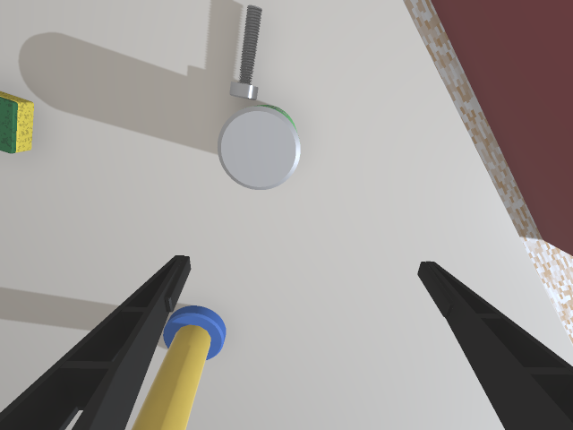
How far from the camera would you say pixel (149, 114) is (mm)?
Maybe 366 millimeters.
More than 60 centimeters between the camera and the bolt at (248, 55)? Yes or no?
no
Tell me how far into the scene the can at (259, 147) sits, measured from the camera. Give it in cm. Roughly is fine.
It's about 27 centimeters away.
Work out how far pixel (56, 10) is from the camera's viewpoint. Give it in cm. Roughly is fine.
Somewhere near 33 centimeters.
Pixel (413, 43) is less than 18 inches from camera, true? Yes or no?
yes
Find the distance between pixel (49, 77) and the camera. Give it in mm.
The depth is 352 millimeters.
